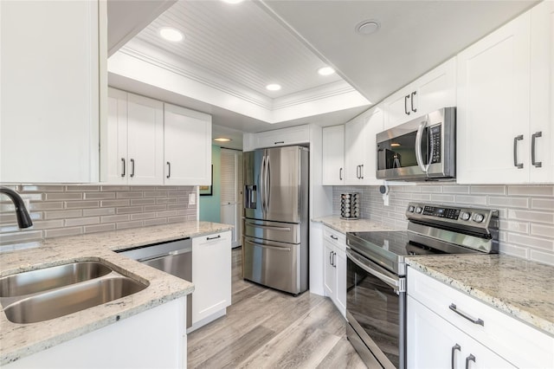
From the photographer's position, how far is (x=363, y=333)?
1.91 meters

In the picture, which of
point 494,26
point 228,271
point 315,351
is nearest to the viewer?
point 494,26

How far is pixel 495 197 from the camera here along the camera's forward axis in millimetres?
1580

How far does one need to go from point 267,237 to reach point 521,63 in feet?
9.19

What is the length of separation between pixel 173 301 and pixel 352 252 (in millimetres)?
1536

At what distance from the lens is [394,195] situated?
2.65 meters

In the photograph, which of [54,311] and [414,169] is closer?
[54,311]

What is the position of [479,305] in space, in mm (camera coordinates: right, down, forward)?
(804, 480, 1012)

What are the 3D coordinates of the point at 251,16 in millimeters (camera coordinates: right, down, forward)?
(-161, -1064, 1607)

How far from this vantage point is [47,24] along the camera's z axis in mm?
687

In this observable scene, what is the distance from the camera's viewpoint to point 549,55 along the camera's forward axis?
3.47 feet

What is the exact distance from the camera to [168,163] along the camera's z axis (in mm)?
2508

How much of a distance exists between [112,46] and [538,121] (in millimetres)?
2266

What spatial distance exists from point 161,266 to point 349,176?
7.11ft

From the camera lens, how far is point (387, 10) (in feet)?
3.96

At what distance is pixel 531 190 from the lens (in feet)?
4.54

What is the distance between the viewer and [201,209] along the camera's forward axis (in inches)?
189

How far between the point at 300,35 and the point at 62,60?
1127mm

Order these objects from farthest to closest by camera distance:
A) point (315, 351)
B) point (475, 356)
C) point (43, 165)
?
1. point (315, 351)
2. point (475, 356)
3. point (43, 165)

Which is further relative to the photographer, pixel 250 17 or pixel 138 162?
pixel 138 162

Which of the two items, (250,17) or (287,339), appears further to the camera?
(287,339)

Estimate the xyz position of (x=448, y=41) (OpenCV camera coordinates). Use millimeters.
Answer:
(963, -803, 1426)

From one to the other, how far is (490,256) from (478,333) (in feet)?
2.11
